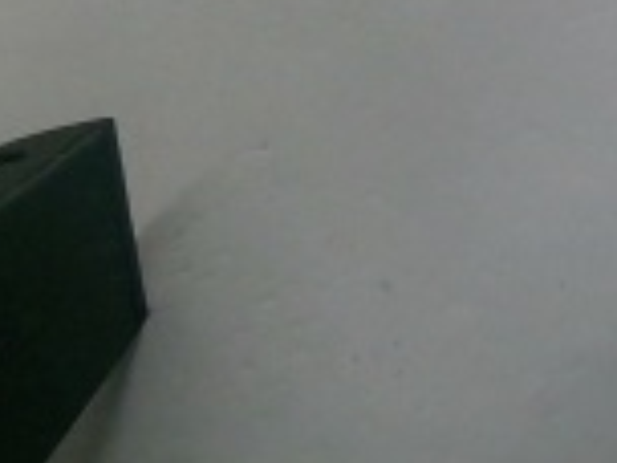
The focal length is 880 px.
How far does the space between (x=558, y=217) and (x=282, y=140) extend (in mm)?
34

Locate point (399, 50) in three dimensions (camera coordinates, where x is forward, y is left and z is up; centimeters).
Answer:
(10.9, -1.1, 2.2)

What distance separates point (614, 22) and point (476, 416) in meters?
0.052

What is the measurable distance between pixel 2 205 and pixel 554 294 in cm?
5.5

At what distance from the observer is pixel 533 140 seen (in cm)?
10.2

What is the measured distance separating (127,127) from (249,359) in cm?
3.3

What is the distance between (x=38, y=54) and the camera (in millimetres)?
118

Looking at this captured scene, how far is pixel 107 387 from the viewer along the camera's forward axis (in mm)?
101

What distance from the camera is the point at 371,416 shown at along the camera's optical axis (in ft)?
0.310

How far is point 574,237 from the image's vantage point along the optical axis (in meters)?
0.097

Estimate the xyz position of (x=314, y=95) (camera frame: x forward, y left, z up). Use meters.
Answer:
(0.109, -0.001, 0.017)

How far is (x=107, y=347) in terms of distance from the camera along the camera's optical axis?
0.091m

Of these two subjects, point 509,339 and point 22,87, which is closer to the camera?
point 509,339

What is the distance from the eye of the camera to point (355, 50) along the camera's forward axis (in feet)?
0.362

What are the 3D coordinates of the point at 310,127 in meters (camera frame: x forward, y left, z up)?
(0.108, -0.001, 0.012)

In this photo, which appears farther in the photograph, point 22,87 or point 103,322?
point 22,87

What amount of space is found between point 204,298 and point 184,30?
0.116 feet

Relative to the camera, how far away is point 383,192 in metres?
0.103

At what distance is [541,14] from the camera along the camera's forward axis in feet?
0.353

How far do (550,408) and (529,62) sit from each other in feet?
0.138
